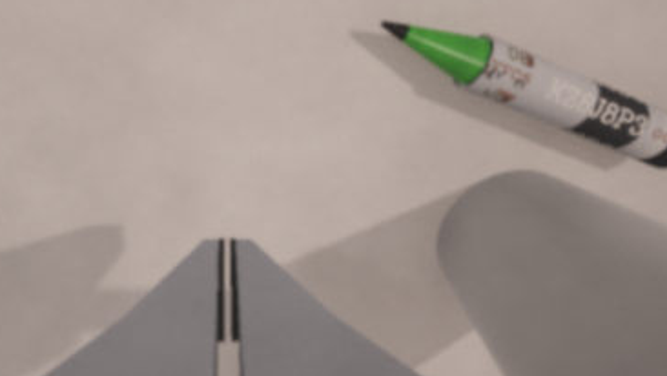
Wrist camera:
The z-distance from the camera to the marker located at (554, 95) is 140 mm.
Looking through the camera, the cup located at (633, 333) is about 100 mm away.
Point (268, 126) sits 142 mm from the camera.
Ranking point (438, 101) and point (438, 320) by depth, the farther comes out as point (438, 320).
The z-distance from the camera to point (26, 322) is 151 mm.
